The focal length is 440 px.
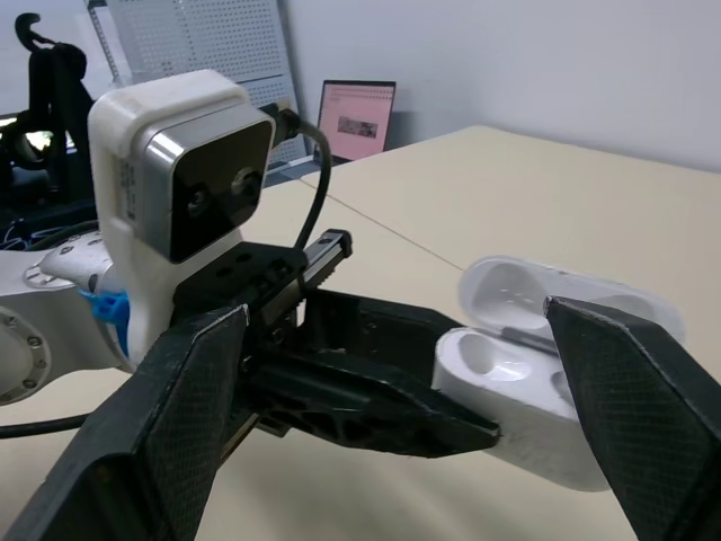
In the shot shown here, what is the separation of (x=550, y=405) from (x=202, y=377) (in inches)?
2.79

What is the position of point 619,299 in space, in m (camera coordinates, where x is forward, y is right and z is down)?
(0.100, 0.059, 0.006)

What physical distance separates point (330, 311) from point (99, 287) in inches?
3.31

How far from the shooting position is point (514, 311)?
11.3cm

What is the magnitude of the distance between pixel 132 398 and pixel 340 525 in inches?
7.00

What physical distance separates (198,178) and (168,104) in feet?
0.063

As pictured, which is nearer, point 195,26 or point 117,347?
point 117,347

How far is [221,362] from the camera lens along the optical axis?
3.27 inches

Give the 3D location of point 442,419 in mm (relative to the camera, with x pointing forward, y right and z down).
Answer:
(99, 18, 33)

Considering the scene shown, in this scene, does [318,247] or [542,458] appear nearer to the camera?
[542,458]

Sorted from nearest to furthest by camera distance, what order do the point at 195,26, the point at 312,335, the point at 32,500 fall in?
the point at 32,500 → the point at 312,335 → the point at 195,26

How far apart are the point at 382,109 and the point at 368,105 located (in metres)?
0.044

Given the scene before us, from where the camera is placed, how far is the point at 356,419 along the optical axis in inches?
4.20

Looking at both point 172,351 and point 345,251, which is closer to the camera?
point 172,351

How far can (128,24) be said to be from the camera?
1029 millimetres

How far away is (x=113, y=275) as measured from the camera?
0.155 meters

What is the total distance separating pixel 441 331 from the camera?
0.128m

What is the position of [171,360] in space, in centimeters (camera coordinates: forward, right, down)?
(6.9, -3.0, 1.4)

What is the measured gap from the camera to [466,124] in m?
0.875

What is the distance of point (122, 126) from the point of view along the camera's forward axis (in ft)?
0.338

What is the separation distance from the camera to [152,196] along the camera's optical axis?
0.360 feet

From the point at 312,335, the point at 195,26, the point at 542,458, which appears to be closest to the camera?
the point at 542,458

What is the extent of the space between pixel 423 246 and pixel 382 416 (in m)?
0.359
